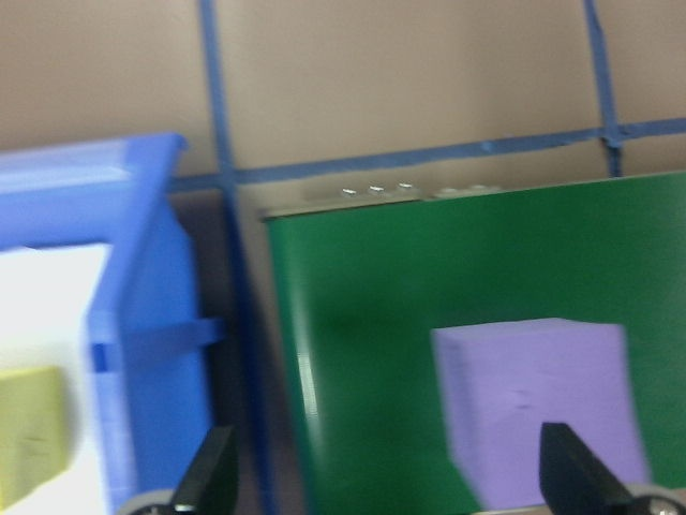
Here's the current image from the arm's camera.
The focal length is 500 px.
### From this vantage point, how far off is the surface at (x=244, y=122) in cm?
Approximately 30.9 cm

### Of the surface at (x=490, y=83) and the surface at (x=331, y=453), which lies nearer to the camera?
The surface at (x=331, y=453)

### I want the one farther from the camera, the surface at (x=393, y=146) or the purple block at (x=536, y=403).
The surface at (x=393, y=146)

### Find the distance between the surface at (x=40, y=54) and the camera. Measure in cm.
Approximately 31.6 cm

### Estimate the camera's range to the surface at (x=649, y=240). Measure in cm.
Approximately 23.4 cm

### What depth does the camera see the surface at (x=179, y=116) at in cm?
Approximately 31.1 cm

### If you stretched a string from the surface at (x=179, y=116) straight to the purple block at (x=536, y=403), how long would it be in cm?
Approximately 26.0 cm

### distance from the surface at (x=490, y=83) to the surface at (x=393, y=146) in cm?
Approximately 7.1 cm

